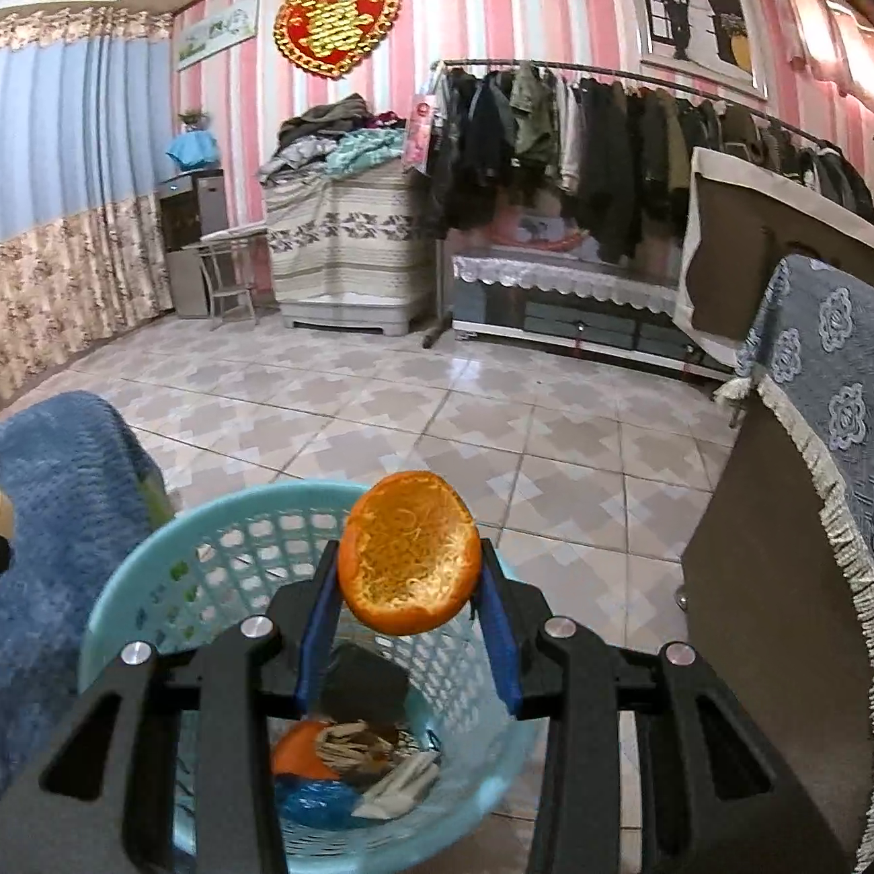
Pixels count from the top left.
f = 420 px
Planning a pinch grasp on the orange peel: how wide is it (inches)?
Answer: That'd be about 1.5 inches.
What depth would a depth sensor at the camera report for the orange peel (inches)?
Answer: 4.0 inches.
